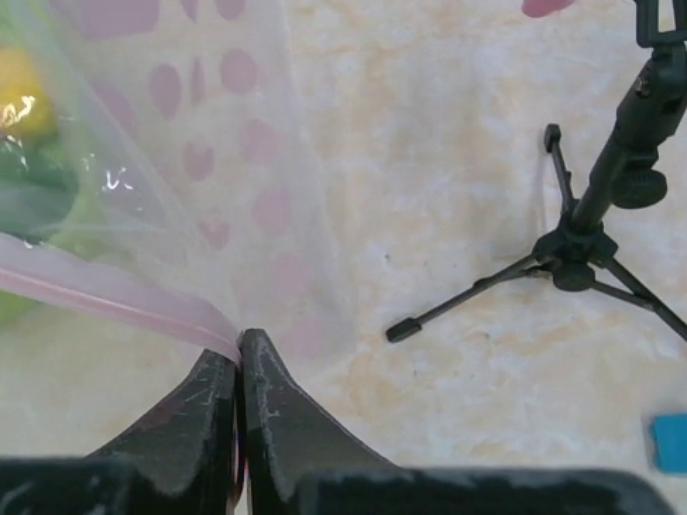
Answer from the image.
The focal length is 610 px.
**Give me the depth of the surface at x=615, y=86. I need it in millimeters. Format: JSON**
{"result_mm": 488}

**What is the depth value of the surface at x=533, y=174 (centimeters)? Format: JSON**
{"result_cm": 45.9}

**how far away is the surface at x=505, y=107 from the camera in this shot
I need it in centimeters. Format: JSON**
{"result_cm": 48.5}

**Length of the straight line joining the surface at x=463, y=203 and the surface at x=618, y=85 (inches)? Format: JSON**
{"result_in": 6.1}

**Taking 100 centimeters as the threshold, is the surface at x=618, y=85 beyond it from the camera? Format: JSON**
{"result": false}

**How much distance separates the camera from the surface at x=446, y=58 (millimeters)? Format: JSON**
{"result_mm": 509}

